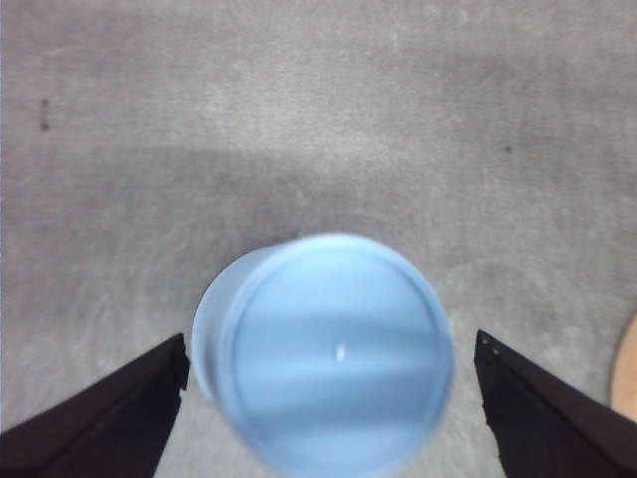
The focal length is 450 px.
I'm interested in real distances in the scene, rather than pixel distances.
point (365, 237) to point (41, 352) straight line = 15.2 cm
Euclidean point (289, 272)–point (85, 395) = 4.9 cm
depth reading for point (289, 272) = 10.7 cm
